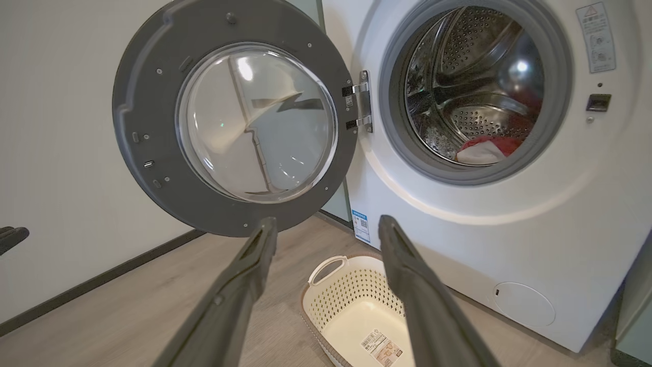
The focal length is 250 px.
Operator: Checking: how far is the point at (568,77) from my camera right now, in millimeters?
Robot: 314 millimetres
Operator: Could you estimate how far the point at (548,61) is from the camera, in millimeters?
Robot: 321 millimetres
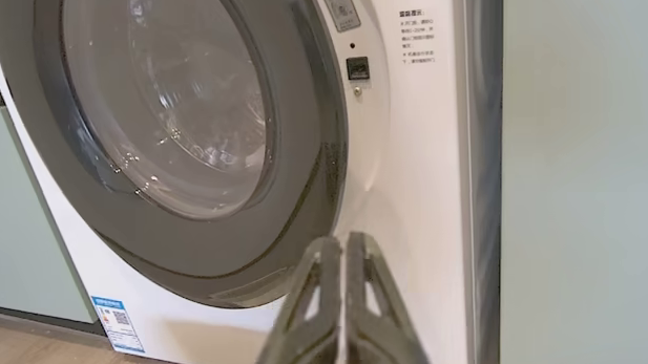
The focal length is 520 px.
Operator: Checking: how far is the point at (32,193) from my camera right now, in millimeters?
Robot: 773 millimetres
Operator: Could you estimate how far the point at (248,178) is from the camera, in millimeters?
Robot: 605 millimetres
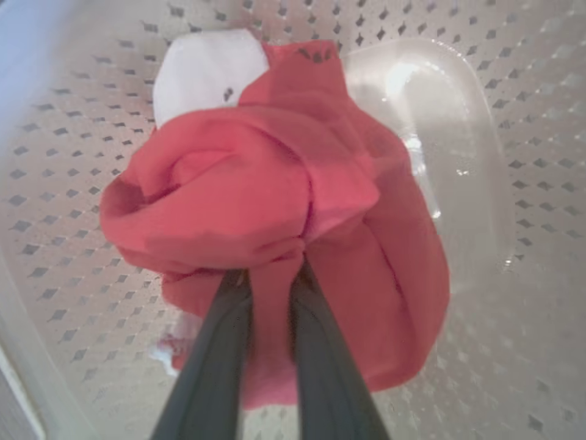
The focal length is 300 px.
Operator: Checking: how far is the point at (472,301) from my camera right now, in millimeters?
Robot: 227 millimetres
Operator: Could you estimate how far the point at (530,318) is from the camera, in millimeters?
Robot: 225 millimetres
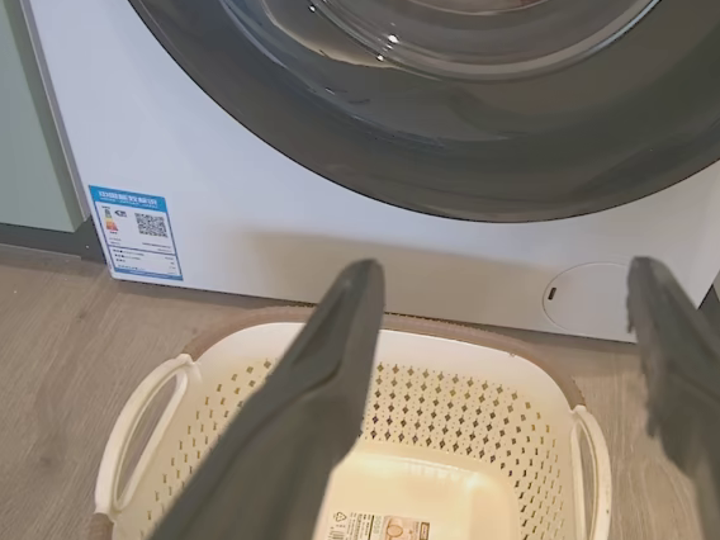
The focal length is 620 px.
Operator: Checking: how far is the point at (427,282) from my camera right now, in millimeters?
Robot: 639 millimetres
Operator: Could you estimate how far the point at (369,240) is from the camera, in millimeters?
Robot: 611 millimetres
